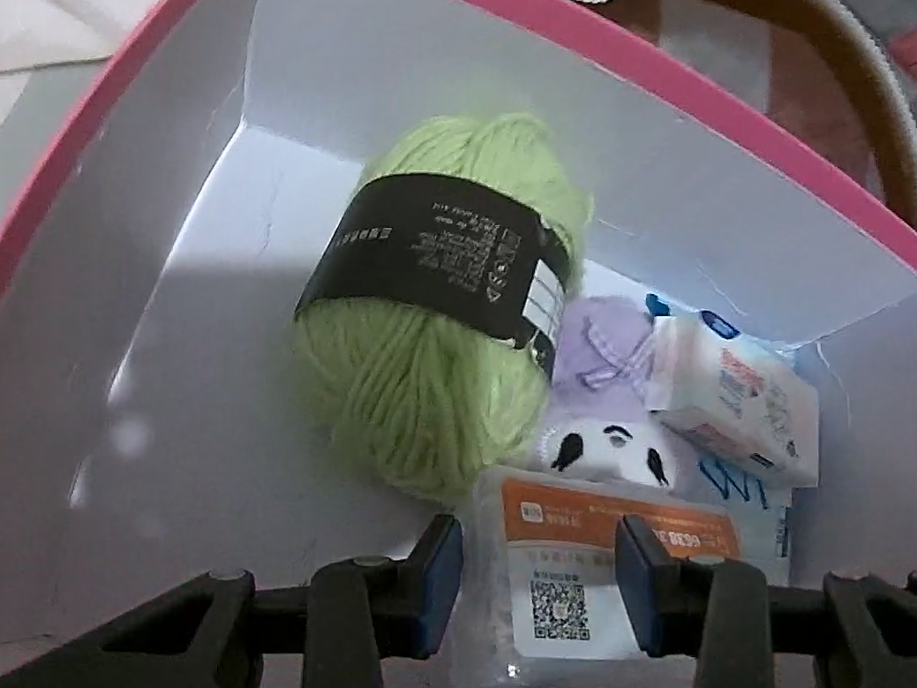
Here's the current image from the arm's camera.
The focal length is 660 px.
Cropping away the half of the image with the tissue pack, which half would be kept, left or right?
left

With a barrier placed midway between the green yarn ball and the tissue pack, which side of it in the image, right or left, would the arm reach to grab the green yarn ball?
left

Which direction, right or left as seen in the image, should the green yarn ball be nudged to get it closer to the purple hat?
right

On which side should I place a label so it sits over the purple hat, left or right?
right

